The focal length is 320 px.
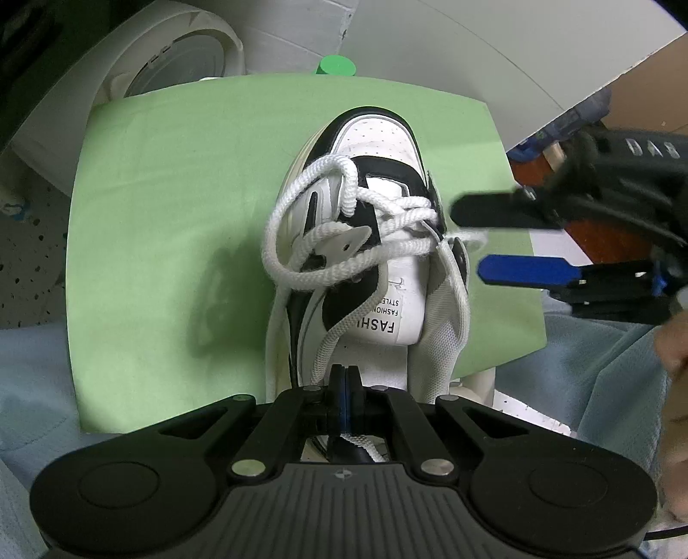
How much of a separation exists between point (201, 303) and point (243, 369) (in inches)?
2.23

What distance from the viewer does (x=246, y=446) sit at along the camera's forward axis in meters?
0.066

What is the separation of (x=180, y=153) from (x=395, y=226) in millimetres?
197

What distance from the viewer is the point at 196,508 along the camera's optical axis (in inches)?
1.72

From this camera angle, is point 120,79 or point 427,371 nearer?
point 427,371

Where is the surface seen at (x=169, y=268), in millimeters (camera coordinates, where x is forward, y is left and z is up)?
(212, 131, 23)

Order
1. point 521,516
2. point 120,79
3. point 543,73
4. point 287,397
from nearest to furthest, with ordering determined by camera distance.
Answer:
1. point 521,516
2. point 287,397
3. point 120,79
4. point 543,73

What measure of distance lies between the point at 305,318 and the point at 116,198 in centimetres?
20.2

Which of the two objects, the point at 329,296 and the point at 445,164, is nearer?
the point at 329,296

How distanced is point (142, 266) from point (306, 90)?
21.7cm

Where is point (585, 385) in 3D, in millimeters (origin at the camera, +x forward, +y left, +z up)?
(244, -239, -85)

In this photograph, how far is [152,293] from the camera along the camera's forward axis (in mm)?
207

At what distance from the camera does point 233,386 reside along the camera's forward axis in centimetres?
21.6

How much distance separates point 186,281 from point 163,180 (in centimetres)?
8.9

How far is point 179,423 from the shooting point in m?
0.074

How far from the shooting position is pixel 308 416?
3.70 inches

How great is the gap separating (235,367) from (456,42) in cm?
40.6

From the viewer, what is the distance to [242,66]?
0.389 meters

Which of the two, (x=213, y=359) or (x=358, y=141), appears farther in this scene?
(x=213, y=359)

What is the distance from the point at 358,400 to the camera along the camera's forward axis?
0.339ft

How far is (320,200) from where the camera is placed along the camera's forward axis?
0.527 ft

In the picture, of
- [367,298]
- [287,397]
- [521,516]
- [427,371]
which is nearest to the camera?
[521,516]

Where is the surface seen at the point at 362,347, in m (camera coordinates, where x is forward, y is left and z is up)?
(0.164, -0.009, -0.024)
